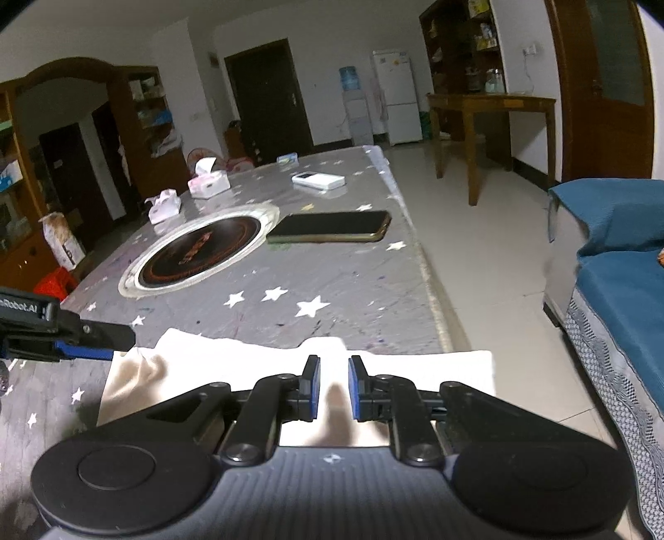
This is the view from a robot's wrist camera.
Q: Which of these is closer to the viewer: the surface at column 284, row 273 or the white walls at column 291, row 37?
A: Going with the surface at column 284, row 273.
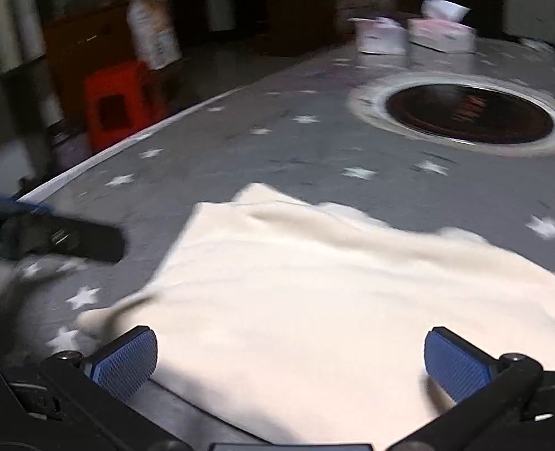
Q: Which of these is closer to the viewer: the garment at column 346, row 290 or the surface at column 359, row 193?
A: Going with the garment at column 346, row 290.
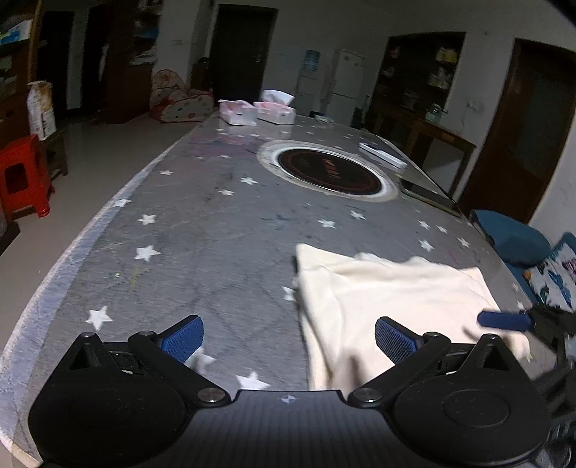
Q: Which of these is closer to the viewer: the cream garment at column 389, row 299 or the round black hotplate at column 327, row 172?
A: Going with the cream garment.
